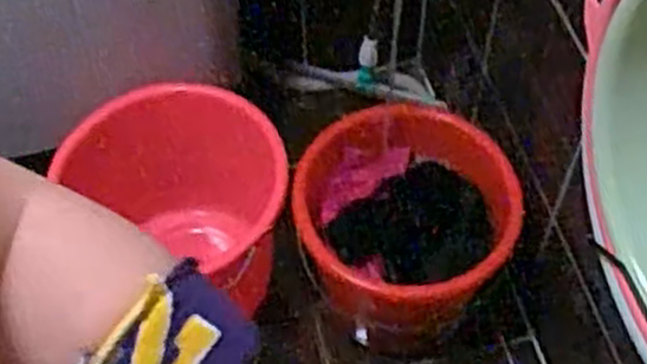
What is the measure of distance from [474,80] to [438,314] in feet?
1.36

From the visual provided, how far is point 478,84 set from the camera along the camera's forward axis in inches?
62.30

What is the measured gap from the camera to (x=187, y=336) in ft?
1.24

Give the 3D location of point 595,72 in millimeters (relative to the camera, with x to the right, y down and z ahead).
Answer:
(220, -88, 749)

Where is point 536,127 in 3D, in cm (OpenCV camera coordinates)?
(36.8, -9.5, 159.7)

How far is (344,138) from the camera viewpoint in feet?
5.12

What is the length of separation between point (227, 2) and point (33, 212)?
1.28 meters

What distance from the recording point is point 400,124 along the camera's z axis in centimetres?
156.5

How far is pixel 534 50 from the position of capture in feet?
4.96

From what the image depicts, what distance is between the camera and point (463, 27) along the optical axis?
5.381ft

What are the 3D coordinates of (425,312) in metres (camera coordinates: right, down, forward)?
(0.160, 0.206, 1.443)

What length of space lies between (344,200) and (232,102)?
26.1 cm

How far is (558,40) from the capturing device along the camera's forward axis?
149.0 cm

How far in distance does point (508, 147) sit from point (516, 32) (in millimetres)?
219

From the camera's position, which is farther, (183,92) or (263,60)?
(263,60)

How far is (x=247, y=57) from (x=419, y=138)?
43.6 centimetres

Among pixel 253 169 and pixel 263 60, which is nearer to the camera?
pixel 253 169

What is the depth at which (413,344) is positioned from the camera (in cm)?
145.3

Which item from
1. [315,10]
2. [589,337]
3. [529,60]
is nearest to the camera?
[589,337]

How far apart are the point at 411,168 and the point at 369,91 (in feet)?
1.17

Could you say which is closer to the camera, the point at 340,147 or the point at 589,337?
the point at 589,337

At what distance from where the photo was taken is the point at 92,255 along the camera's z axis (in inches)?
15.46

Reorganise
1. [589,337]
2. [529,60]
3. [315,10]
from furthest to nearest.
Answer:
[315,10] → [529,60] → [589,337]
